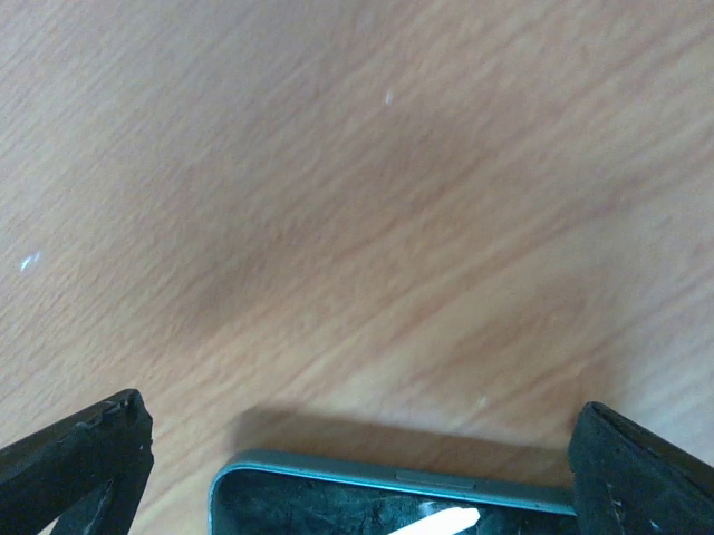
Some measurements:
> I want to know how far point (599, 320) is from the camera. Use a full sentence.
The distance between the lens and point (599, 320) is 0.094 meters.
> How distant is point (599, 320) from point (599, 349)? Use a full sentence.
The estimated distance from point (599, 320) to point (599, 349) is 0.006 meters.
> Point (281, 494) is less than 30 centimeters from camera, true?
yes
